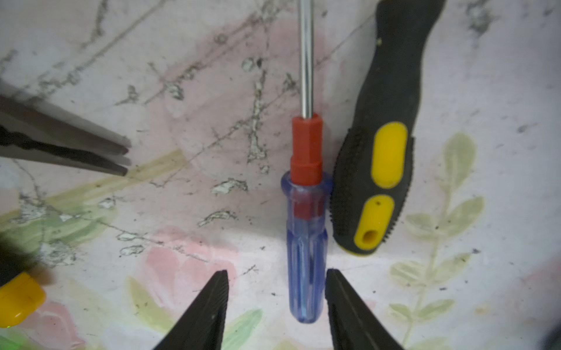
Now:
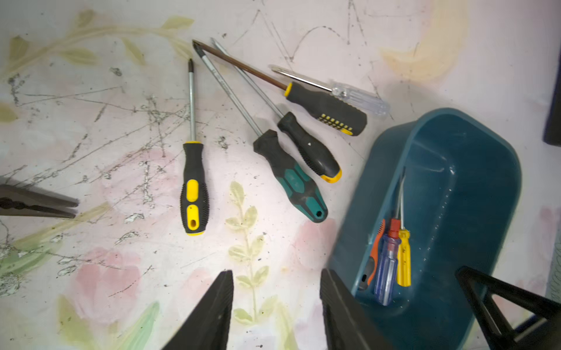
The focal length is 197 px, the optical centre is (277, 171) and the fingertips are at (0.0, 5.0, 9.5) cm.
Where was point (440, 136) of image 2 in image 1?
out of view
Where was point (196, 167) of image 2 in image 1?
[409, 91]
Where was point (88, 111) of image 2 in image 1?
out of view
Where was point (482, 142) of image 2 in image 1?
out of view
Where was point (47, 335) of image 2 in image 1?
[123, 314]
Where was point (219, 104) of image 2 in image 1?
out of view
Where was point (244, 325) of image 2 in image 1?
out of view
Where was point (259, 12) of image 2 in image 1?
out of view
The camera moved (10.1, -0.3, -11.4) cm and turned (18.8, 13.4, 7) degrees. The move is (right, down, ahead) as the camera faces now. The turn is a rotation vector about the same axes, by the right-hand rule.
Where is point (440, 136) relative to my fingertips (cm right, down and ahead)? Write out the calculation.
In image 1: out of view, so can't triangulate
Estimated depth ≈ 23.3 cm
Right of the camera ≈ 19.3 cm
Down from the camera ≈ -3.9 cm
Offset = (right, down, depth) − fingertips = (19.3, -3.9, 23.3) − (0.0, 5.0, 9.5) = (19.3, -8.9, 13.8) cm
If I closed now, would that point be between the fingertips? no
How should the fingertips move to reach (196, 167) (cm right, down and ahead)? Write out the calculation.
In image 1: (409, 91)
Lens distortion: small
Corrected for the turn = (409, 91) rotated by (-18.8, -13.4, -7) degrees = (338, 154)
Shift in x = 338 − 196 = 142 px
Pixels from centre = 338 − 277 = 61 px
Depth = (focal length × move right − pixels from centre × move ahead) / shift = (197 × 10.1 − 61 × (-11.4)) / 142 = (1989.7 − (-695.4)) / 142 = 2685.1 / 142 = 18.9 cm
Right of the camera = (x − centre x) × depth / focal length = (196 − 277) × 18.9 / 197 = -7.8 cm
Down from the camera = (y − centre y) × depth / focal length = (167 − 171) × 18.9 / 197 = -0.4 cm
Offset = (right, down, depth) − fingertips = (-7.8, -0.4, 18.9) − (0.0, 5.0, 9.5) = (-7.8, -5.4, 9.4) cm
If I closed now, would that point be between the fingertips? no
